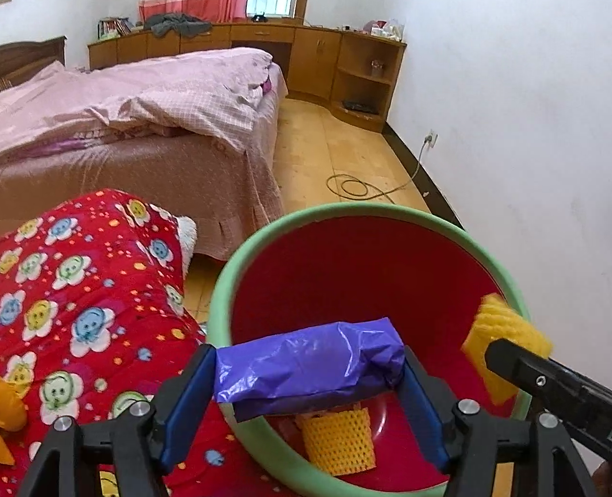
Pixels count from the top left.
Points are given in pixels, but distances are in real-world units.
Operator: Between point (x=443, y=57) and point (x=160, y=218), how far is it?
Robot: 168.4 cm
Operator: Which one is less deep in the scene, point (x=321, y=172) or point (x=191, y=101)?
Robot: point (x=191, y=101)
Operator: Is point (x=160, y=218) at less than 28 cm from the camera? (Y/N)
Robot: N
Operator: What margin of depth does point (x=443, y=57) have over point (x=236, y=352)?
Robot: 116.4 cm
